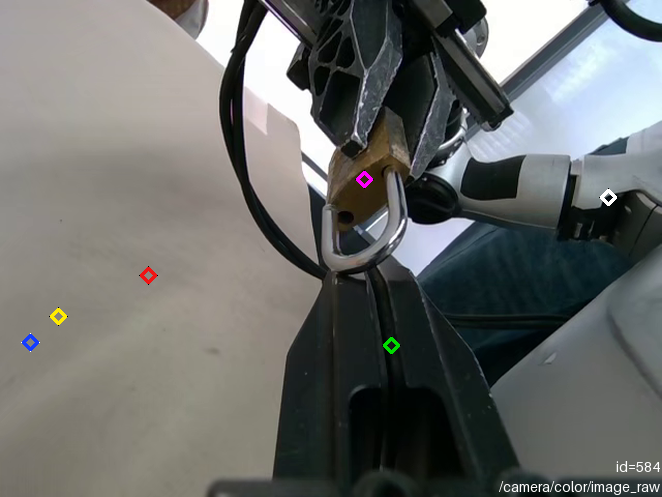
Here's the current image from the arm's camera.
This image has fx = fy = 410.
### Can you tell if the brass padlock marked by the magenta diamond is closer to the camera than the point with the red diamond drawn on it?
yep

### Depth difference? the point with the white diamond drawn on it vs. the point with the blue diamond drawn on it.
0.12 meters

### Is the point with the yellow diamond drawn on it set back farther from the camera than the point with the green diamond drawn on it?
yep

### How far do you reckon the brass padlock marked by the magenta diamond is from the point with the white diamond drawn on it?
0.28 meters

